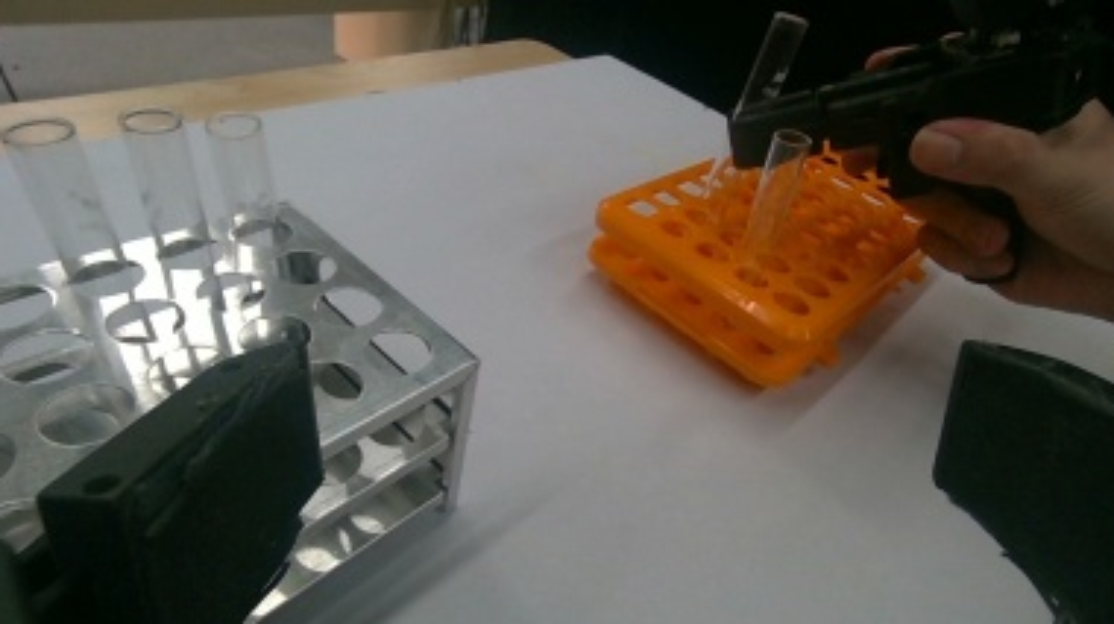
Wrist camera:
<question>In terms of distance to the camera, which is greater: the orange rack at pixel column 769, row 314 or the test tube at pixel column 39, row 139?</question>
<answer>the orange rack</answer>
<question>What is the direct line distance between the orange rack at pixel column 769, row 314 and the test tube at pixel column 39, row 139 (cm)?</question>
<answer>approximately 25.3 cm</answer>
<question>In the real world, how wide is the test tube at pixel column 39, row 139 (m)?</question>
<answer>approximately 0.016 m</answer>
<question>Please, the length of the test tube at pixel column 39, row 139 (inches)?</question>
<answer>approximately 1.6 in</answer>
